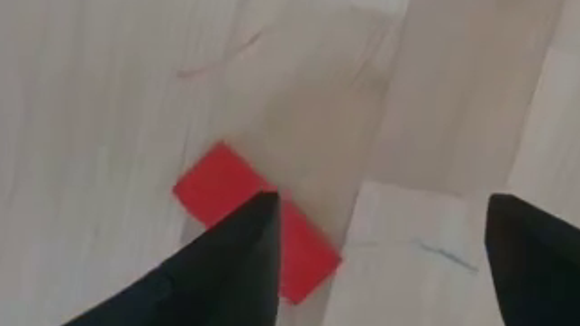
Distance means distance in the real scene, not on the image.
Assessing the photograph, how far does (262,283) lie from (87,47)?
0.083 m

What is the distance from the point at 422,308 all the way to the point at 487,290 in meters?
0.023

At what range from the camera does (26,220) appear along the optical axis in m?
0.160

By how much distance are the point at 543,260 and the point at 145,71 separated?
11.2cm

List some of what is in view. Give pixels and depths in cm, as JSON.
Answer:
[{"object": "red eraser", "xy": [217, 184], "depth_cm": 16.4}]

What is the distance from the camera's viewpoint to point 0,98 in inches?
5.98

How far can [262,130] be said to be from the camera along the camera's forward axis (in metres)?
0.166

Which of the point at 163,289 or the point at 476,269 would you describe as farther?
the point at 476,269

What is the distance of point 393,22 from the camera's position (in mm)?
165

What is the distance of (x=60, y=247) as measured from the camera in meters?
0.163

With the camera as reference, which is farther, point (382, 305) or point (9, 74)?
point (382, 305)

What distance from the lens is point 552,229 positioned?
91mm

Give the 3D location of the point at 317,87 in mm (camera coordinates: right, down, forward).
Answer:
(8, -22, 166)

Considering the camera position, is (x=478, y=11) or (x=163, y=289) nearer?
(x=163, y=289)

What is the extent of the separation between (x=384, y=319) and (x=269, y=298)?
0.088 meters

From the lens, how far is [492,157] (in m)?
0.181

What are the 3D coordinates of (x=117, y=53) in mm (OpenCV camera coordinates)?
(-45, -29, 154)

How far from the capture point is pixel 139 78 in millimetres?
157
